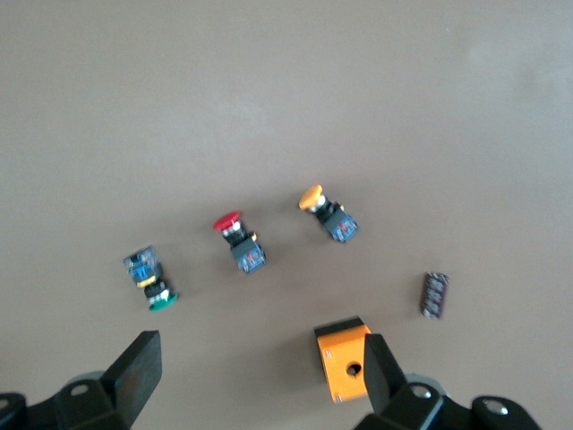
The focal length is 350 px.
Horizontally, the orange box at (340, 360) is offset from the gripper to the right.
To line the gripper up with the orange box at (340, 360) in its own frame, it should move 82 mm to the right and 163 mm down.
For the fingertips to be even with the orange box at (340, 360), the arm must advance 273 mm.
